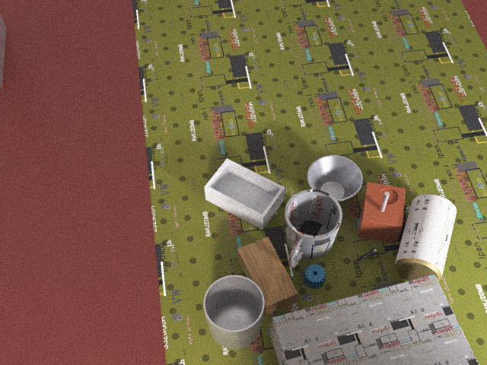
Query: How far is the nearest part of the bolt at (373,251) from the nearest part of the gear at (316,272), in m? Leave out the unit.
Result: 0.053
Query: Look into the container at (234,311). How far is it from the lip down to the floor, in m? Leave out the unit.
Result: 0.070
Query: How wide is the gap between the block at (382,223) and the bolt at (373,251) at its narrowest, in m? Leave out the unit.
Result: 0.017
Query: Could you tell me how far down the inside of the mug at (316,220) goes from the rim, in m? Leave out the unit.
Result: 0.073
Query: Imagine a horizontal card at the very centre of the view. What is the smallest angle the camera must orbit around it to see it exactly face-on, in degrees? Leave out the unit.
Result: 34
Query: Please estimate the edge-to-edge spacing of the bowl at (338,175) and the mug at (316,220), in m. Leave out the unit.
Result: 0.011
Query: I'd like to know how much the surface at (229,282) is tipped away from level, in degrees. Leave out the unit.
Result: 88
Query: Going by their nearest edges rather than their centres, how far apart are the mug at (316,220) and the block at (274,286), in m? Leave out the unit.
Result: 0.007
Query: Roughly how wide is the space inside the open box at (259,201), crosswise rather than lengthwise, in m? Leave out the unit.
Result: 0.055
